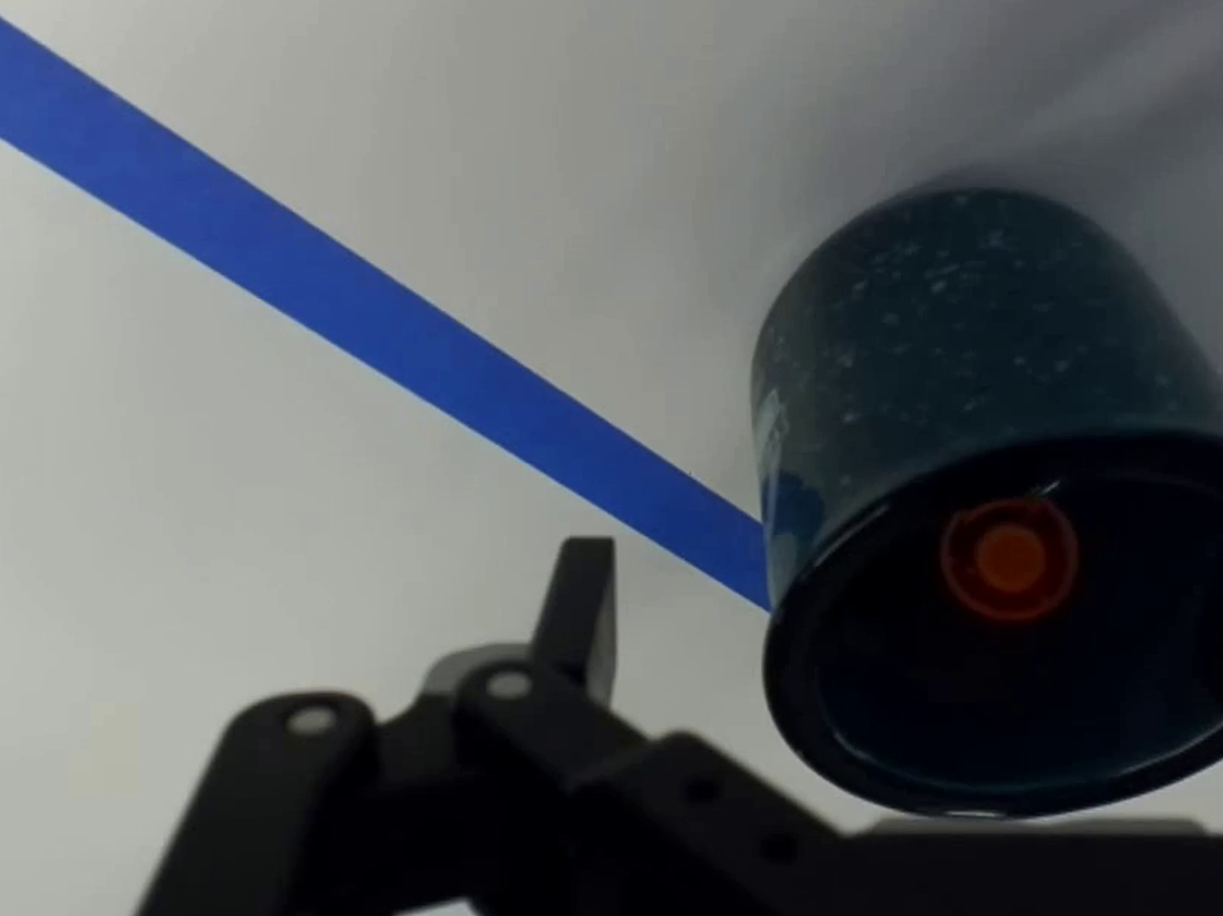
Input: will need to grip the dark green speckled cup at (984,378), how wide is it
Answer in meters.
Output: 0.100m
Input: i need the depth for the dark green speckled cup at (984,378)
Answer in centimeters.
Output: 18.6cm
